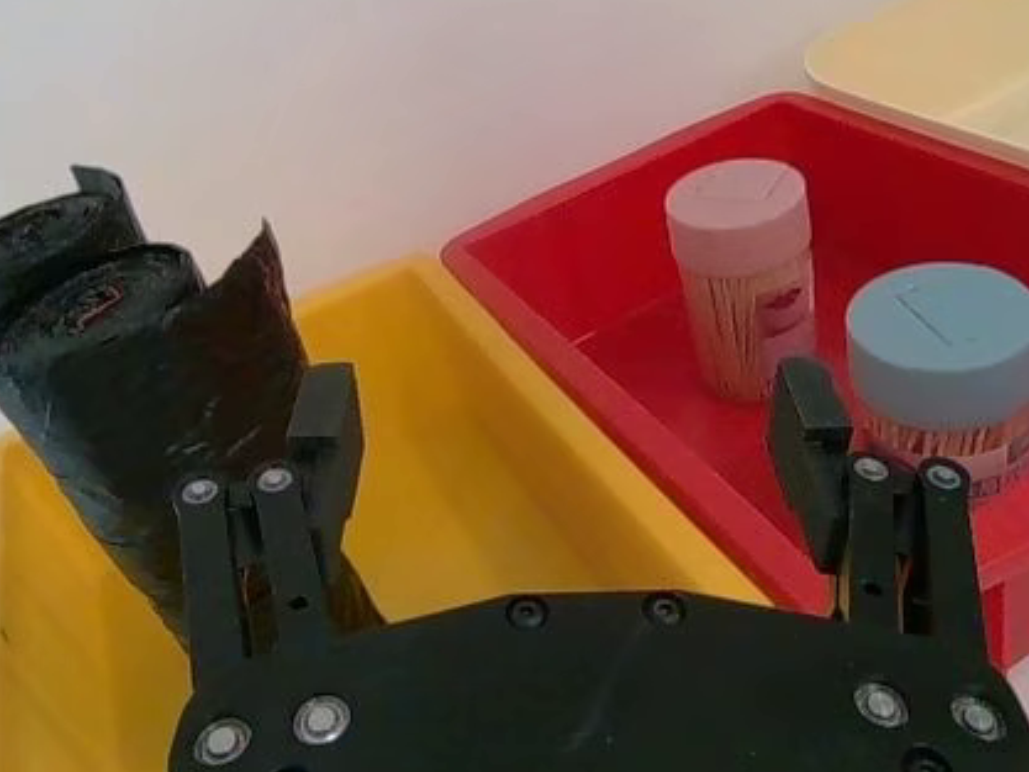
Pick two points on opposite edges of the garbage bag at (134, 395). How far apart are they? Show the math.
Real size ≈ 6.1 cm
Edges: (44, 462), (284, 285)
Size in pixels = √((284 - 44)² + (462 - 285)²) = 298 px
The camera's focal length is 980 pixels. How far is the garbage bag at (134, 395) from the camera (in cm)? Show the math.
Depth = focal length · real size / size in pixels = 980 · 6.1 / 298 = 20.1 cm
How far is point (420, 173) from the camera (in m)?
0.465
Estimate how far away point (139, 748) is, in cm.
29.9
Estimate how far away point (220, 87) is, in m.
0.411
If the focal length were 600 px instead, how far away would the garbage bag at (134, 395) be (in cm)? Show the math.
Depth = focal length · real size / size in pixels = 600 · 6.1 / 298 = 12.3 cm
